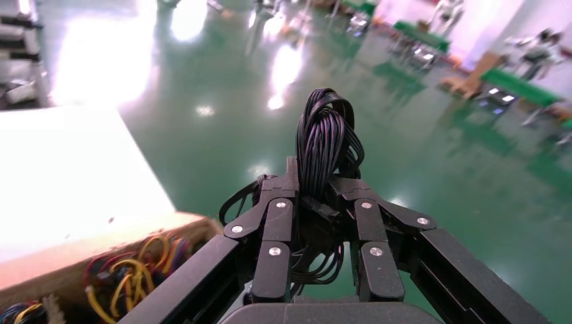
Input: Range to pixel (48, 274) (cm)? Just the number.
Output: 29.2
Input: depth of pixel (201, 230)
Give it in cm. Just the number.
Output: 38.5
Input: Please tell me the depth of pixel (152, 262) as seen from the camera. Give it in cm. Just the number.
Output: 33.5
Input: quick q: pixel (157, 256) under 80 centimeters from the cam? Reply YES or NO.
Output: YES
